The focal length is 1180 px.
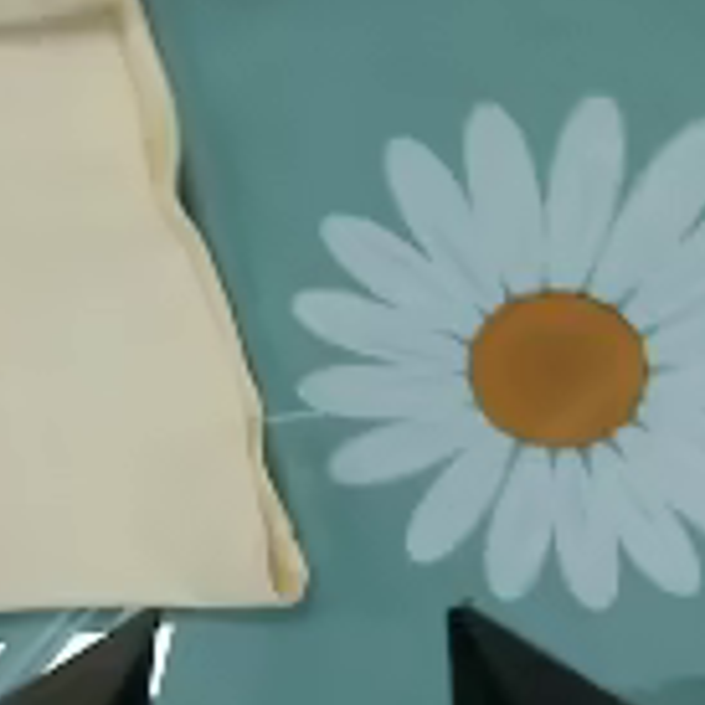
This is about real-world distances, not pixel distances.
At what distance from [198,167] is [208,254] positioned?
2.1cm

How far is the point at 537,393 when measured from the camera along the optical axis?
0.879ft

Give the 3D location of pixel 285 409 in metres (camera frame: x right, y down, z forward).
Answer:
(-0.016, 0.014, 0.287)

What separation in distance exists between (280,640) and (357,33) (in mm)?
159

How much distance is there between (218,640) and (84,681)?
16.7cm

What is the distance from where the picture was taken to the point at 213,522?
1.000 ft

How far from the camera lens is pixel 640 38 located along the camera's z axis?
236 millimetres

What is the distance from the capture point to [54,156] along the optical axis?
27.9cm

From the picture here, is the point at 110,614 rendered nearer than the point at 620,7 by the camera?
No

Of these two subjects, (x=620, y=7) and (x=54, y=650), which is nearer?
(x=620, y=7)

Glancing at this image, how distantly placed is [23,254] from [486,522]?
13.1cm

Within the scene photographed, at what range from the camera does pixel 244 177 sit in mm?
268

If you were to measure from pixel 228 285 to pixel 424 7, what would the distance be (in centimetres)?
7.7

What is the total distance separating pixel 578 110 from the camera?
24.4 centimetres

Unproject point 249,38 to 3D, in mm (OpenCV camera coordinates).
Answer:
(-22, -67, 256)

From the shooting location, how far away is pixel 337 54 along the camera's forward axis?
253mm

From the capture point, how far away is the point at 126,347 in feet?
0.959

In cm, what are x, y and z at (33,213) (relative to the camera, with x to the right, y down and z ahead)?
(-7.8, -3.4, 28.6)

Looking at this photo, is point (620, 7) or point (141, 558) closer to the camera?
point (620, 7)

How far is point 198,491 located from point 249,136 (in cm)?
9.4

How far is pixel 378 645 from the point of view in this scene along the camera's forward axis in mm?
306
